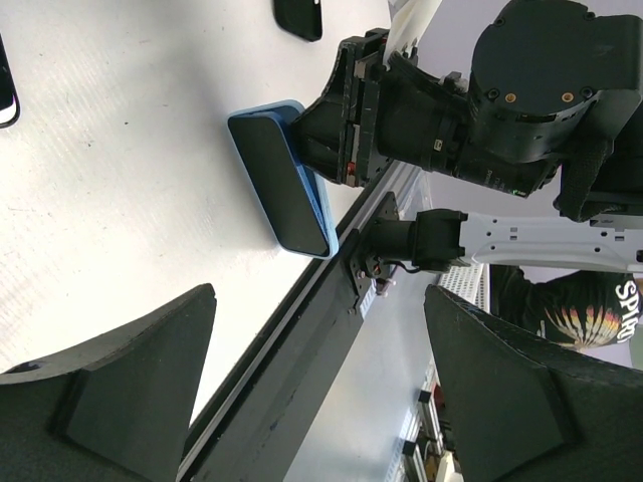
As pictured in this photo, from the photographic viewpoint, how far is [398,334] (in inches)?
29.54

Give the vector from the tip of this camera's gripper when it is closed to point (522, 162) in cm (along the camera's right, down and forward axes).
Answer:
(11.8, -6.7, 7.9)

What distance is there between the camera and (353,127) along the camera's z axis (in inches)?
10.17

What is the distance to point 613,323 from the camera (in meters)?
1.764

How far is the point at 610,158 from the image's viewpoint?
0.740 ft

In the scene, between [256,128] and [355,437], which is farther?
[355,437]

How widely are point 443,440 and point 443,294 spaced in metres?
1.051

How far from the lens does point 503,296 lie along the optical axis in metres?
1.954

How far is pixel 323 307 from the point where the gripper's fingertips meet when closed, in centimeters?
35.6

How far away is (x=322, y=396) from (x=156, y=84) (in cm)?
39.8

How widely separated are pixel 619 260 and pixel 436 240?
20.9cm

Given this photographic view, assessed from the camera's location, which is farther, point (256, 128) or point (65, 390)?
point (256, 128)

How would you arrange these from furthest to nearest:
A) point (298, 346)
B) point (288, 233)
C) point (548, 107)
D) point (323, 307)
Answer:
1. point (323, 307)
2. point (298, 346)
3. point (288, 233)
4. point (548, 107)

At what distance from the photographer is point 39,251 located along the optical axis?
22.1cm

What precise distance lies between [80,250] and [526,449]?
25.4 cm

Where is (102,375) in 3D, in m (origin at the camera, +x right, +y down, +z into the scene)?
(-0.042, 0.024, 0.074)

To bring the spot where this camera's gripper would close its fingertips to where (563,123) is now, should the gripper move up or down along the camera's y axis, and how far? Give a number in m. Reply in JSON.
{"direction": "up", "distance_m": 0.080}

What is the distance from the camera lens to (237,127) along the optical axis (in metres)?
0.327

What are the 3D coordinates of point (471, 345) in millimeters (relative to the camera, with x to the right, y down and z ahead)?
(38, 26, 102)

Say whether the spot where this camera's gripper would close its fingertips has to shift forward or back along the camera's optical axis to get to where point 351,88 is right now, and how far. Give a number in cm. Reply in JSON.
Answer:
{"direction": "forward", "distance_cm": 10.0}

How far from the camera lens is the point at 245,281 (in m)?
0.375

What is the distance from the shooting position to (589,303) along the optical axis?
1.766 metres

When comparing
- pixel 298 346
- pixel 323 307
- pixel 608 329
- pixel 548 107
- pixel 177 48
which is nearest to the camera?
pixel 548 107

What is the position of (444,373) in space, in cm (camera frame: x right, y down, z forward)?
(3.8, 4.0, 12.4)

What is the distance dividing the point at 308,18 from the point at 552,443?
1.531 feet

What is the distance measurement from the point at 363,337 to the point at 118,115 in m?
0.463

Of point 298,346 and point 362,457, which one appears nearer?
point 298,346
